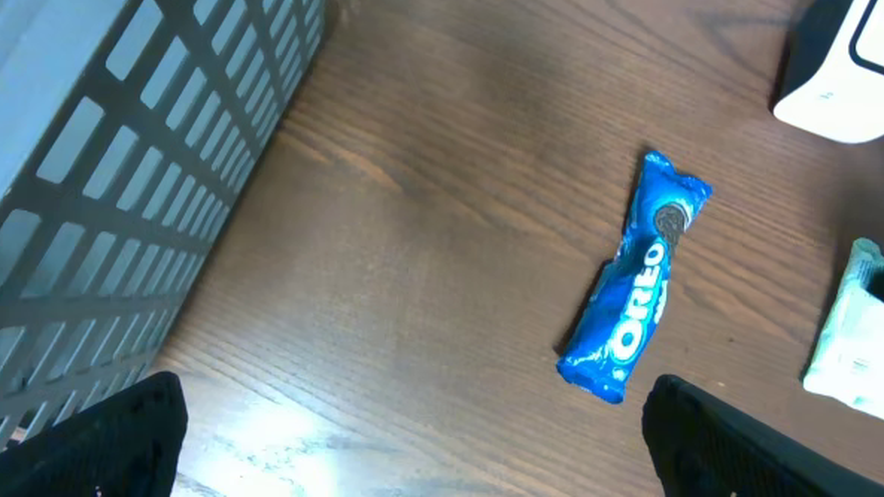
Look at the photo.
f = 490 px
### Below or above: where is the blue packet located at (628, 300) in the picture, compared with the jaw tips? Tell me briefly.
The blue packet located at (628, 300) appears above the jaw tips in the picture.

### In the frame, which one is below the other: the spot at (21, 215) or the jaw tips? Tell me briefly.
In the frame, the jaw tips are below the spot at (21, 215).

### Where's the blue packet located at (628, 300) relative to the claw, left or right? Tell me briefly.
Right, as far as I can tell.

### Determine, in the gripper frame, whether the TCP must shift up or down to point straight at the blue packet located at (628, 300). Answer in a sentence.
Move the gripper down.

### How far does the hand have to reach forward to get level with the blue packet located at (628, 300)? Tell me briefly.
216 millimetres or so.

